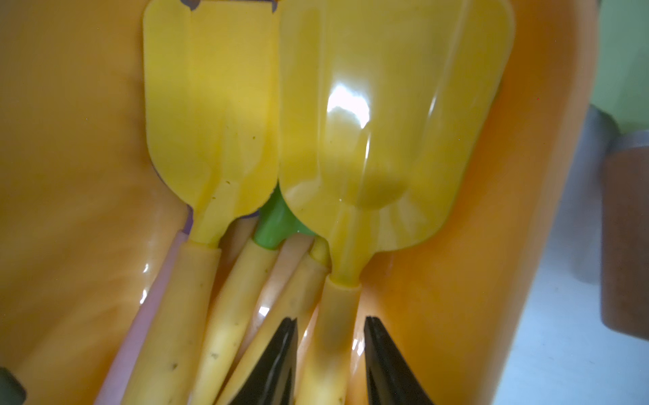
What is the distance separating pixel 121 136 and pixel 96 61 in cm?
2.6

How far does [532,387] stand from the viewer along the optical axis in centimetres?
13.2

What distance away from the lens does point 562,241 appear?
125 mm

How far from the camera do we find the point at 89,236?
0.092 meters

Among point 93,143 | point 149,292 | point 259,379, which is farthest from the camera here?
point 149,292

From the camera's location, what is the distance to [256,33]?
0.088 m

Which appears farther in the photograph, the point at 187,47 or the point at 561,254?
the point at 561,254

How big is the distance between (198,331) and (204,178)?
6.0cm

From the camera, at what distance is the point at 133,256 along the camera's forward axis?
0.369ft

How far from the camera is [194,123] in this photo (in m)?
0.098

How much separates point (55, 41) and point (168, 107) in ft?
0.108

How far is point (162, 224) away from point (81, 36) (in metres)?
0.077

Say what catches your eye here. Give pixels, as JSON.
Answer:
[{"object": "yellow scoop shovel", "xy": [387, 123]}]

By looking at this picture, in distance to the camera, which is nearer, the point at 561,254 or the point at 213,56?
the point at 213,56

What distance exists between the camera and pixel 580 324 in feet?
0.423

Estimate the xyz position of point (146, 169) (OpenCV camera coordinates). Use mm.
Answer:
(-86, -15, 110)

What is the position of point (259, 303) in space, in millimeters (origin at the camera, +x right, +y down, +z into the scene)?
(-34, 49, 118)

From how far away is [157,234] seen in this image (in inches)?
4.71
